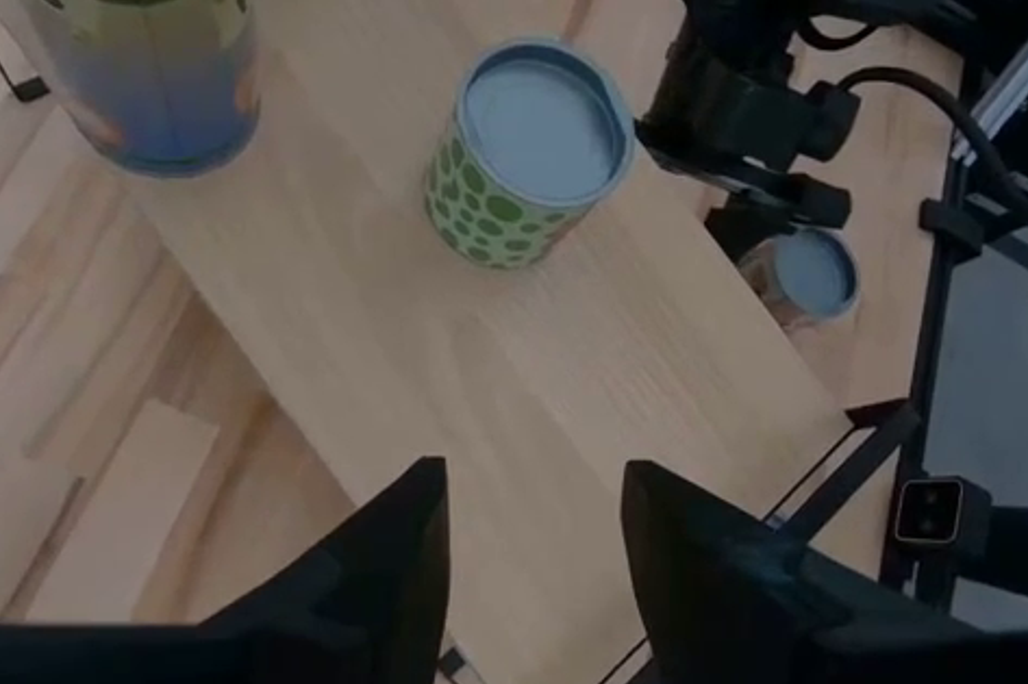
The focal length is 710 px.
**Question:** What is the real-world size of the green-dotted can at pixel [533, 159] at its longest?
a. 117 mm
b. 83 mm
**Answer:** b

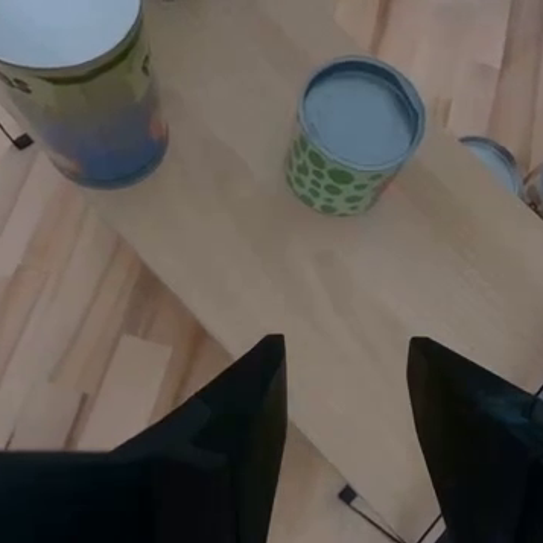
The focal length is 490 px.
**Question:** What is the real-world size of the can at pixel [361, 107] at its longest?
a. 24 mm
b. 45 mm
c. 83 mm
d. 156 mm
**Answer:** c

